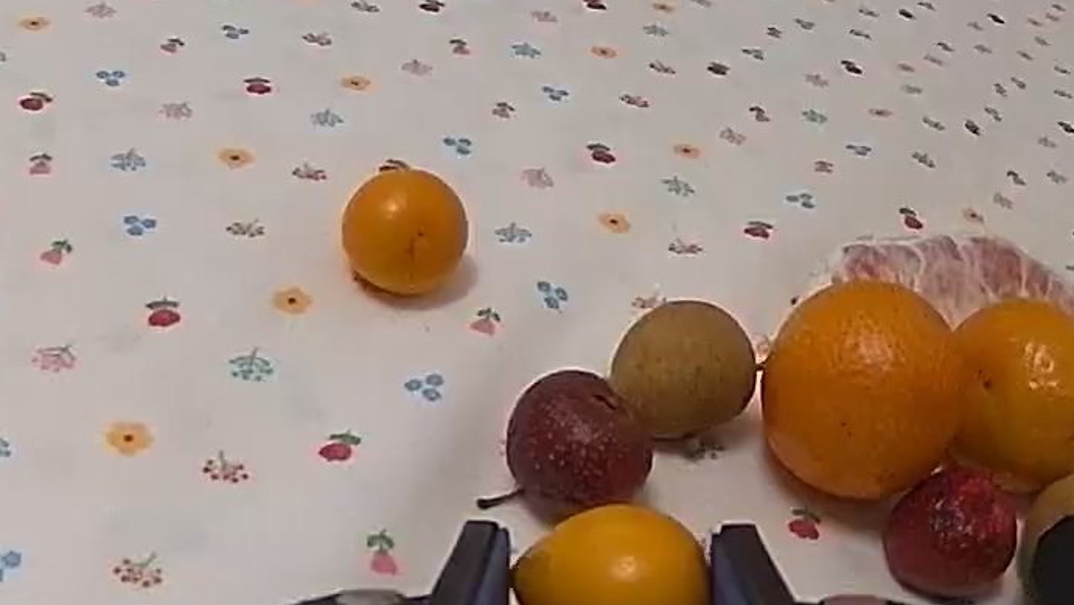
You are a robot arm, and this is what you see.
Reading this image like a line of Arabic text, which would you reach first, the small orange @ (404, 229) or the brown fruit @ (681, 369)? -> The brown fruit.
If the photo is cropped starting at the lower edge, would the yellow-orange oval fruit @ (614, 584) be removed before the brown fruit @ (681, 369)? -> Yes.
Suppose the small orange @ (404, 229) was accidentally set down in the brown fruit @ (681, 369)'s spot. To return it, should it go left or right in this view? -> Left.
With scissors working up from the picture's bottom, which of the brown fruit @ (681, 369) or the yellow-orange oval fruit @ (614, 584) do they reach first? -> The yellow-orange oval fruit.
